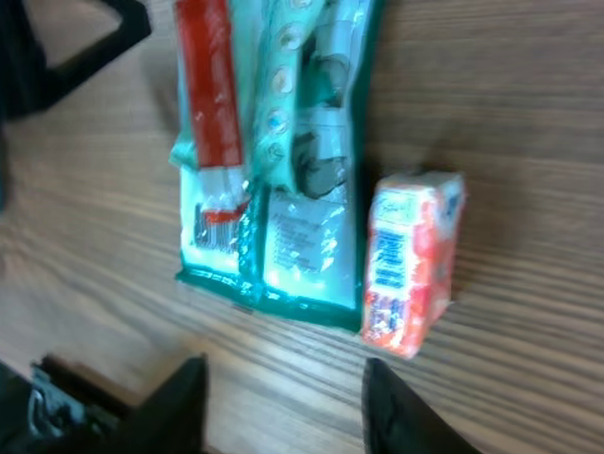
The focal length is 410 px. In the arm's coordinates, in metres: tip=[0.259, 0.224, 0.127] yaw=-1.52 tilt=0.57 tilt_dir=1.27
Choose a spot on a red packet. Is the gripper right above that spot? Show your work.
Red packet: at (417, 206)
Going straight down, the gripper lands at: (395, 270)
Offset right in the picture ~ 0.007 m
Offset up in the picture ~ 0.028 m
Picture right, in the arm's axes = (cos(yaw), sin(yaw)) = (cos(-1.52), sin(-1.52)) = (0.051, -0.999)
Picture up, in the arm's axes = (-sin(yaw), cos(yaw)) = (0.999, 0.051)
Move = offset right * picture right + offset up * picture up = 0.007 * (0.051, -0.999) + 0.028 * (0.999, 0.051) = (0.028, -0.006) m
Goal = tip + move = (0.259, 0.224) + (0.028, -0.006) = (0.287, 0.218) m
Length of the move = sqrt(0.028**2 + (-0.006)**2) = 0.029 m
Lined up (within 0.02 m)? 0.029 >= 0.02, so no
